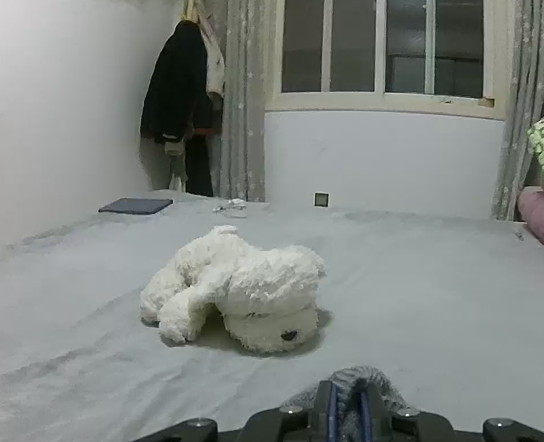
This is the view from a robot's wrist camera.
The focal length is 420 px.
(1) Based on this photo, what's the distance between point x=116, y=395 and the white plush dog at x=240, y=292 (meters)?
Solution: 0.181 meters.
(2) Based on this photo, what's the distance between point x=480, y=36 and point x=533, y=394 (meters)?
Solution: 2.356 meters.
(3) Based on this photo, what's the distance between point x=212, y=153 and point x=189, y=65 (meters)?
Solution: 0.559 meters.
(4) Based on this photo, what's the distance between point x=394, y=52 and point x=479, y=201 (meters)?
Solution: 1.011 meters.
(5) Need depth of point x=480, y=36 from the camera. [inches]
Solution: 82.8 inches.
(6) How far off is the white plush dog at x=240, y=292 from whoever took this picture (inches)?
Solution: 18.8 inches.
